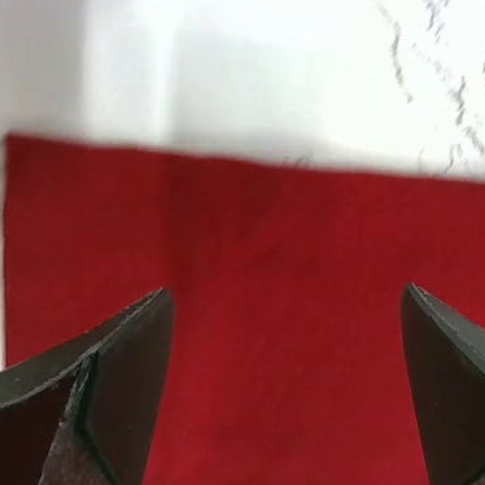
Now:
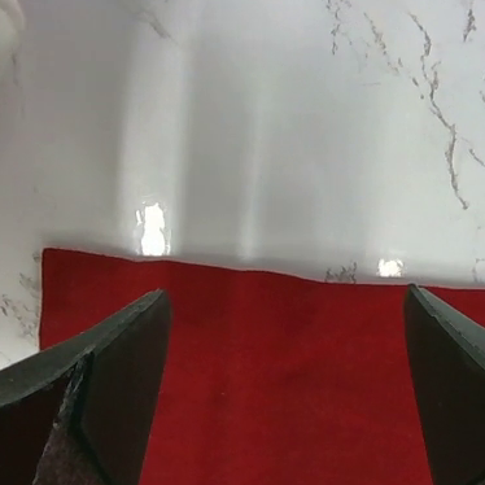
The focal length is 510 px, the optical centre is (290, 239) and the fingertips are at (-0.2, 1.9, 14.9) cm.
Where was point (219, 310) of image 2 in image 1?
[180, 195]
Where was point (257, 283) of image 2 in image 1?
[218, 169]
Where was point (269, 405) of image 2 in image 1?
[230, 292]
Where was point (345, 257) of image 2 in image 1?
[301, 144]
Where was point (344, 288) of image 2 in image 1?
[301, 174]
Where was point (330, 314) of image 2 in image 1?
[288, 199]
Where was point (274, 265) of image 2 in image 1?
[233, 150]
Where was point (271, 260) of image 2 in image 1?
[229, 142]
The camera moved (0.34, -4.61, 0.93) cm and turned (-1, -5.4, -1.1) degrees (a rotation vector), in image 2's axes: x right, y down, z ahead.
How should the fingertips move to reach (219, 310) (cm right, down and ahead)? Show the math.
In image 1: (180, 195)
Lens distortion: small
Corrected for the turn = (180, 195) rotated by (1, 5.4, 1.1) degrees = (230, 185)
Parallax in y = 185 - 310 = -125 px
Pixels from centre = 185 - 239 = -54 px
Depth = (focal length × move down - pixels from centre × move ahead) / parallax = (510 × (-4.61) - (-54) × 0.93) / (-125) = (-2351.1 - (-50.22)) / (-125) = -2300.88 / (-125) = 18.4 cm
Right of the camera = (x - centre x) × depth / focal length = (219 - 290) × 18.4 / 510 = -2.6 cm
Down from the camera = (y - centre y) × depth / focal length = (310 - 239) × 18.4 / 510 = 2.6 cm
Offset = (right, down, depth) - fingertips = (-2.6, 2.6, 18.4) - (-0.2, 1.9, 14.9) = (-2.4, 0.7, 3.5) cm
Between the fingers? no
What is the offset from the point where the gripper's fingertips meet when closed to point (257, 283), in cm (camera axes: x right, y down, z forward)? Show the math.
In image 1: (218, 169)
Lens distortion: small
Corrected for the turn = (218, 169) rotated by (1, 5.4, 1.1) degrees = (268, 160)
Parallax in y = 160 - 283 = -123 px
Pixels from centre = 160 - 239 = -79 px
Depth = (focal length × move down - pixels from centre × move ahead) / parallax = (510 × (-4.61) - (-79) × 0.93) / (-123) = (-2351.1 - (-73.47)) / (-123) = -2277.63 / (-123) = 18.5 cm
Right of the camera = (x - centre x) × depth / focal length = (257 - 290) × 18.5 / 510 = -1.2 cm
Down from the camera = (y - centre y) × depth / focal length = (283 - 239) × 18.5 / 510 = 1.6 cm
Offset = (right, down, depth) - fingertips = (-1.2, 1.6, 18.5) - (-0.2, 1.9, 14.9) = (-1.0, -0.3, 3.6) cm
Between the fingers? no
